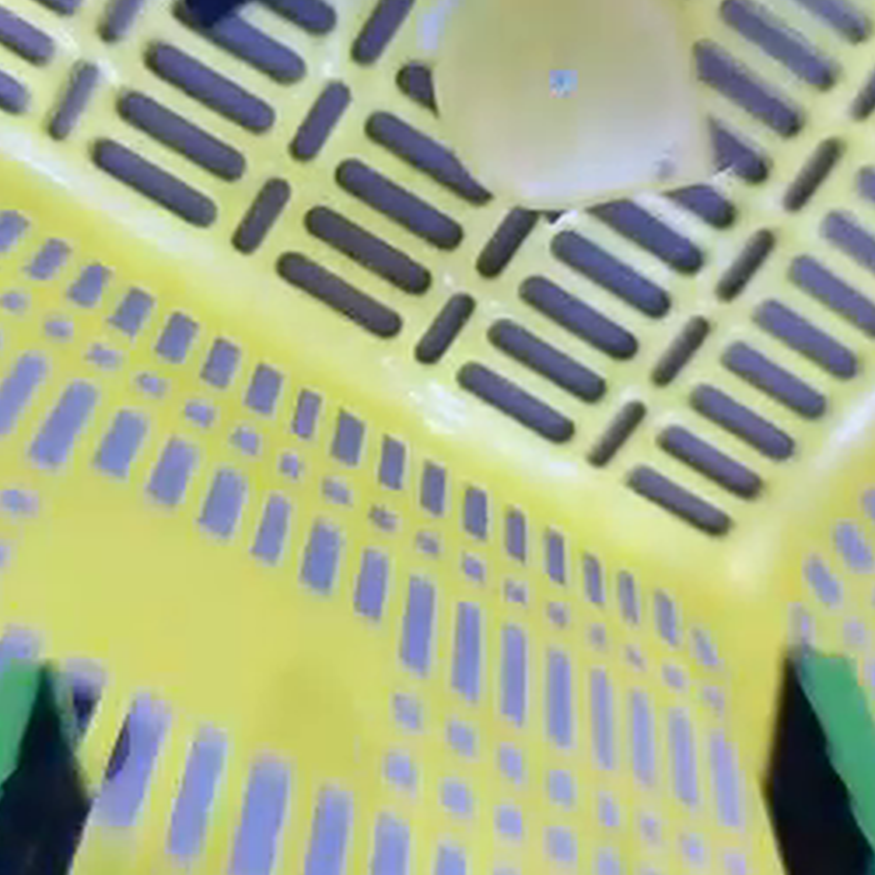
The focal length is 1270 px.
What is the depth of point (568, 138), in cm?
27.4
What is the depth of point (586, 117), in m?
0.273
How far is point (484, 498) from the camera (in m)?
0.308
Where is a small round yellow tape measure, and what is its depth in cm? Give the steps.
Location: (568, 99)
Edges: (439, 101), (689, 49)
Size in pixels = √((689 − 439)² + (101 − 49)²) = 255 px
Actual size ≈ 5.6 cm
Distance from the camera = focal length × actual size ÷ size in pixels = 1270 × 5.6 ÷ 255 = 27.9 cm
